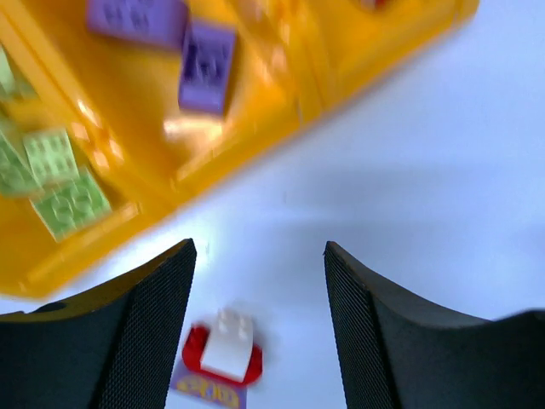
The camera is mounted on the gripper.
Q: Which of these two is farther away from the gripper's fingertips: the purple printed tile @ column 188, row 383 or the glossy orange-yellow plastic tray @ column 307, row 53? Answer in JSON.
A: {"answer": "purple printed tile"}
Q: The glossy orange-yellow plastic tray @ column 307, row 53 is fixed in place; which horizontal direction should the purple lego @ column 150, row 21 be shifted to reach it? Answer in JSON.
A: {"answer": "right"}
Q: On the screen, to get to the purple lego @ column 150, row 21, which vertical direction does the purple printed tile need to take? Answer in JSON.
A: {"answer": "up"}
